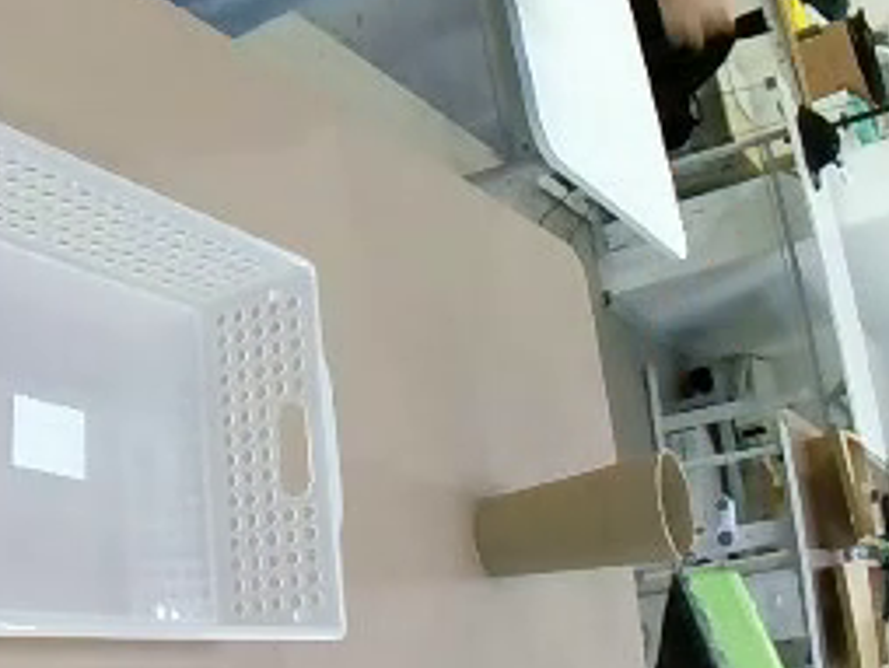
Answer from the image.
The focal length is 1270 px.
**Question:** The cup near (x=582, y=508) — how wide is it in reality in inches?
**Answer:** 2.9 inches

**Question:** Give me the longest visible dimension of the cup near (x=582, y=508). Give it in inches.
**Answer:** 6.7 inches

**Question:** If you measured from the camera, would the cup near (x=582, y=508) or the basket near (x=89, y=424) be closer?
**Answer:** The basket

